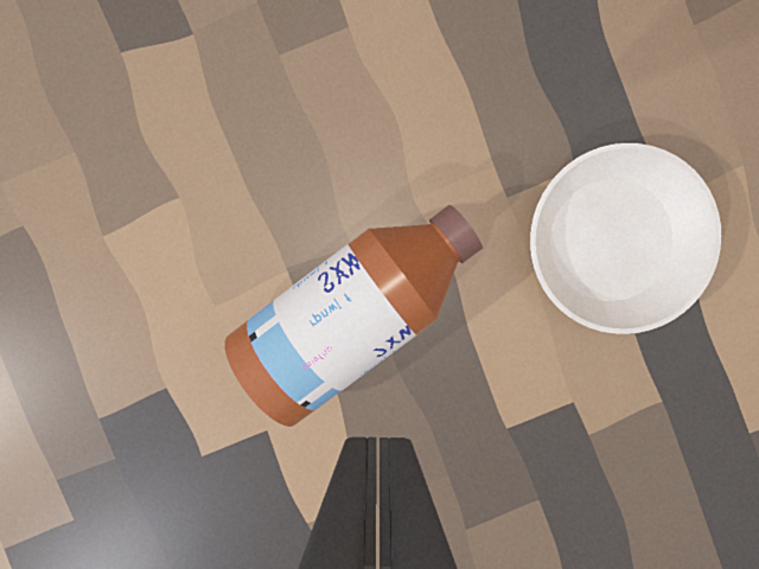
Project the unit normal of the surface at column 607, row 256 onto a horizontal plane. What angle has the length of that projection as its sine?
approximately 0 deg
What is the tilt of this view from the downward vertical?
approximately 4 deg
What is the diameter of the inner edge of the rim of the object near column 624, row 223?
approximately 10.0 centimetres
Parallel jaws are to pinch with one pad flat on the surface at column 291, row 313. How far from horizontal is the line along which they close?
approximately 51 deg
